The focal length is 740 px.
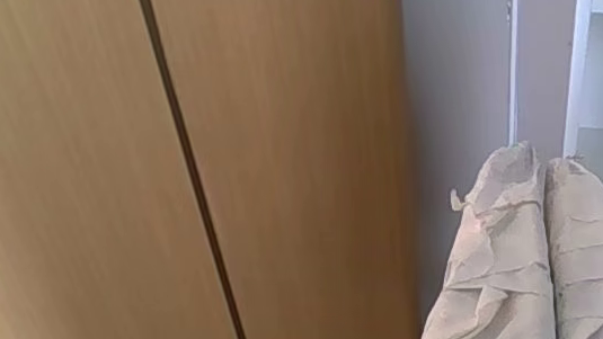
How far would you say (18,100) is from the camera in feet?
1.878

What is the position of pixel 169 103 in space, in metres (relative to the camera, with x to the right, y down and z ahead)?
(-0.086, -0.045, 0.535)

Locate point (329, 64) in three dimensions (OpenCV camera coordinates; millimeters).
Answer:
(20, -67, 484)

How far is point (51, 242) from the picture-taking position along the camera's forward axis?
663 mm

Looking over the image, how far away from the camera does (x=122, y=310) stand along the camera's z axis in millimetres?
697

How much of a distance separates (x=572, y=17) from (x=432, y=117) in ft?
0.495

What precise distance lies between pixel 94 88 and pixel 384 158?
20.3cm

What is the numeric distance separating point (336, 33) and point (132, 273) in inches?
12.00

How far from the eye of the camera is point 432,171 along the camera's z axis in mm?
688

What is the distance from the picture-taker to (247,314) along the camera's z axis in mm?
661

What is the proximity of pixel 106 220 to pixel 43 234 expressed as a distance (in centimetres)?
6.6

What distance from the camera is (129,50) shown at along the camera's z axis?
0.516 metres

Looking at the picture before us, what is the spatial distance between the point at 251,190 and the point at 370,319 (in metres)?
0.157

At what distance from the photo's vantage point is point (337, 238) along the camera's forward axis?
1.895 ft

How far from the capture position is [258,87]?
51.0cm

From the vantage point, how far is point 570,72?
1.994 ft

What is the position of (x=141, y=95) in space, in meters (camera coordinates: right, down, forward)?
(-0.104, -0.050, 0.538)

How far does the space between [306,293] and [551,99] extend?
0.272 metres
